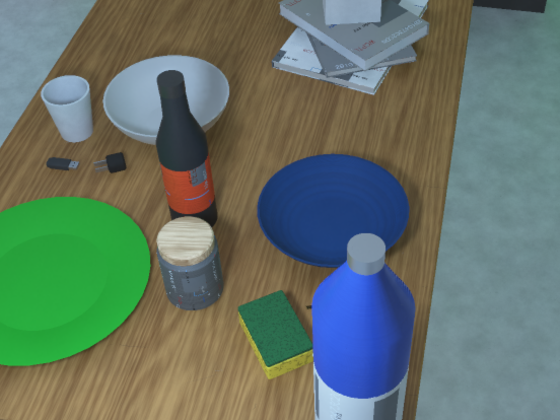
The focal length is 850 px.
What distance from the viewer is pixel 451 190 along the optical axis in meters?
2.228

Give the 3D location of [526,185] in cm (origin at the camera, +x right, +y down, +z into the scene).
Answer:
(65.1, -6.6, 222.8)

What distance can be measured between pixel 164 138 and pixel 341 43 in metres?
0.405

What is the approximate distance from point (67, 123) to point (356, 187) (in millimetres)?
410

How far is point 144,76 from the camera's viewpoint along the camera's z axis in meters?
1.259

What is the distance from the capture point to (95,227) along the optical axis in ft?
3.591

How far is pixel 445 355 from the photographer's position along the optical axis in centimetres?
189.1

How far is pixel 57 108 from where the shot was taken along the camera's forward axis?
3.803 ft

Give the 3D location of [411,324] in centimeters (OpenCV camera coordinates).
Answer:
(11.0, 9.5, 70.7)

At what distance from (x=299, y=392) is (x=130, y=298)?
233 millimetres

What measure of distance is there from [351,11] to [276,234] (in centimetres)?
42.0

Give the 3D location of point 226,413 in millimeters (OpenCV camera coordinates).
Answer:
(-57, 219, 920)

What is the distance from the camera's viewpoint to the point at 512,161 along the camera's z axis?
228.8cm

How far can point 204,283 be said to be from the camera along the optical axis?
0.975 metres

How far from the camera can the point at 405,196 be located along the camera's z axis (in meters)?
1.068

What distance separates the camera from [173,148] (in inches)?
38.77

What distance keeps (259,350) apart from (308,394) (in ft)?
0.237
